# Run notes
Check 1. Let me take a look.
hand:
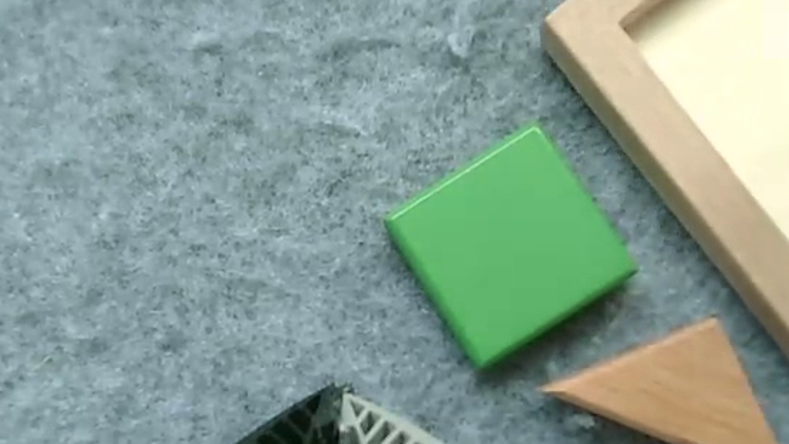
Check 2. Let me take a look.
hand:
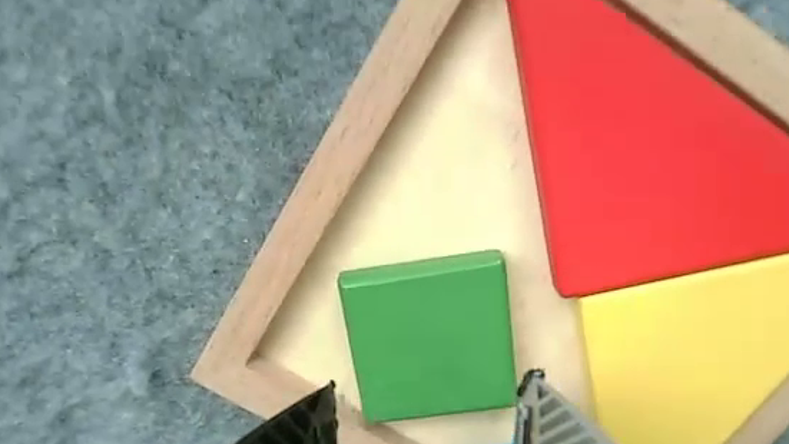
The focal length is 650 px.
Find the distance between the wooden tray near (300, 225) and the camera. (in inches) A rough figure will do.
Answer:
~5in
